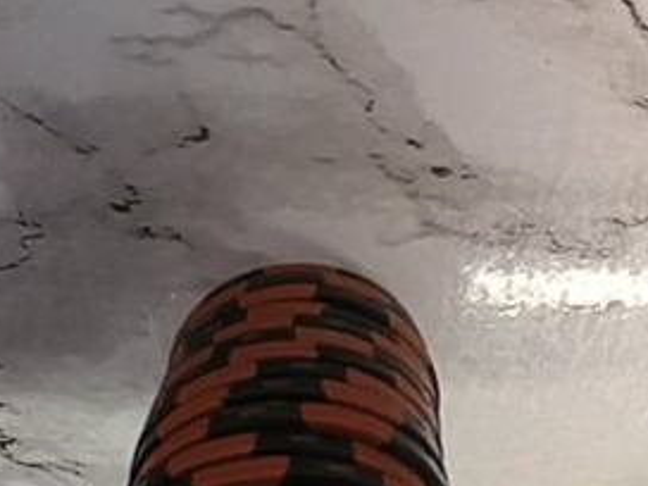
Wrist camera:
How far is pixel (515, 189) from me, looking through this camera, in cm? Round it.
11 cm

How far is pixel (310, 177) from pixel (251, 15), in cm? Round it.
2 cm

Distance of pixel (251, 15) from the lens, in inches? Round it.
4 in

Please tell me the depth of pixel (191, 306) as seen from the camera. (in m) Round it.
0.12 m

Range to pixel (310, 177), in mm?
109 mm

